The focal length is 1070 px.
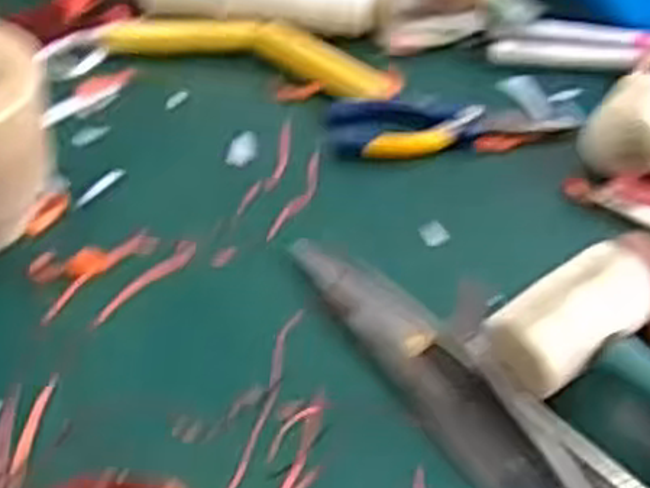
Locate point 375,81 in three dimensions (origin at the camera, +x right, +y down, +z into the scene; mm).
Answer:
(33, -104, 694)

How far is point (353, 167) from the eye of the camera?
0.640 meters

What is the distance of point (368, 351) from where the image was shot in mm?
519

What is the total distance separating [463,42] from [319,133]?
0.150m

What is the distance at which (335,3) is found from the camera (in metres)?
0.743

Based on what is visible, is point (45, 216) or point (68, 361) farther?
point (45, 216)

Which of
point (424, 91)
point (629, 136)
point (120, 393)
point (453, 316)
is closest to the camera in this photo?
point (120, 393)

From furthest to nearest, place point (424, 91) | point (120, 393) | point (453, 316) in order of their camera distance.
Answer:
point (424, 91) > point (453, 316) > point (120, 393)

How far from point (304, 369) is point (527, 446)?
110 mm

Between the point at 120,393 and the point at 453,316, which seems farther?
the point at 453,316

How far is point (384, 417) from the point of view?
1.587 feet

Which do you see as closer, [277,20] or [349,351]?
[349,351]

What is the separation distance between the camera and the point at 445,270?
0.575 meters

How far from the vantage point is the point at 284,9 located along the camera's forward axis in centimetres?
74.9

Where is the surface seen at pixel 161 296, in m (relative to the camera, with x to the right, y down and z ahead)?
(-0.078, 0.026, 0.526)

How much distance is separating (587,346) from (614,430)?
42 millimetres

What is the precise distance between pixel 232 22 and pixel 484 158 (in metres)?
0.212

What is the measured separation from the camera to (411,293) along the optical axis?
55.9 cm

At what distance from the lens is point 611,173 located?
618mm

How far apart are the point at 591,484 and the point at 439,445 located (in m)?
0.070

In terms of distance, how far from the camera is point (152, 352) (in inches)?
19.74

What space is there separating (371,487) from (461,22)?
1.294 feet

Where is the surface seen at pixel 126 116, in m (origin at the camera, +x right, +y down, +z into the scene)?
(-0.121, -0.078, 0.687)
